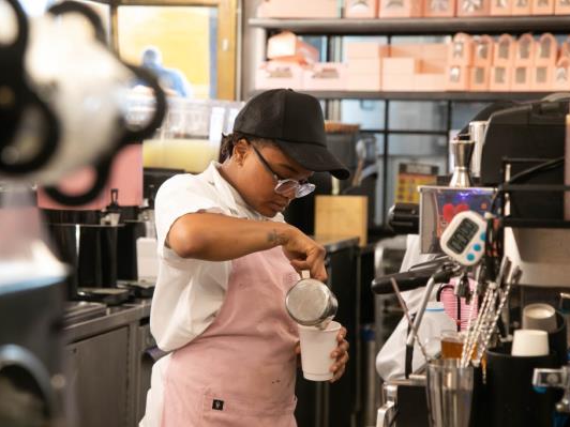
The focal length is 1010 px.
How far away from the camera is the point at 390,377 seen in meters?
2.82

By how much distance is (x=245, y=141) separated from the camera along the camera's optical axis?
227 centimetres

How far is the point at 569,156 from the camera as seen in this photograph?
176 centimetres

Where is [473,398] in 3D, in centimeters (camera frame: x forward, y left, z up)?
(175, -33, -32)

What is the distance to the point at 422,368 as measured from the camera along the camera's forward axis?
2168mm

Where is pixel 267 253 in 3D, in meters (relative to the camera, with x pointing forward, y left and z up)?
(2.38, 0.04, -0.09)

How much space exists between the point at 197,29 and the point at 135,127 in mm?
5823

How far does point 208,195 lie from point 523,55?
3.62 meters

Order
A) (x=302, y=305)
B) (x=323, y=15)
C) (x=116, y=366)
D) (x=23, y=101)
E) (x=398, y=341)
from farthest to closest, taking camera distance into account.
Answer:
(x=323, y=15) > (x=116, y=366) > (x=398, y=341) > (x=302, y=305) > (x=23, y=101)

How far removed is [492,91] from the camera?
5.52 m

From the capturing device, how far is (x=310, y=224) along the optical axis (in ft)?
18.6

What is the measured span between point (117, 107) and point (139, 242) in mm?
3709

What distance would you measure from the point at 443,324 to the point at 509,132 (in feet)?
2.94

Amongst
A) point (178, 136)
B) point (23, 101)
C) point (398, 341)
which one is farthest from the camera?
point (178, 136)

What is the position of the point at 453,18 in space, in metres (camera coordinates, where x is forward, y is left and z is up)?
(5.60, -0.94, 1.09)

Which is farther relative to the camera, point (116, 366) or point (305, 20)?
point (305, 20)

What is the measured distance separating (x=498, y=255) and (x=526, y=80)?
3.93 meters

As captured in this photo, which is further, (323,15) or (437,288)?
(323,15)

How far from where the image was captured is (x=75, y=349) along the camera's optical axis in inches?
125

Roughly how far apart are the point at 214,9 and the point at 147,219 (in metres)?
2.69

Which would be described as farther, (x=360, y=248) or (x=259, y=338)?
(x=360, y=248)

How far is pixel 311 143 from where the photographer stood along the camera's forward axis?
7.38 ft

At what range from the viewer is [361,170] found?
585 centimetres
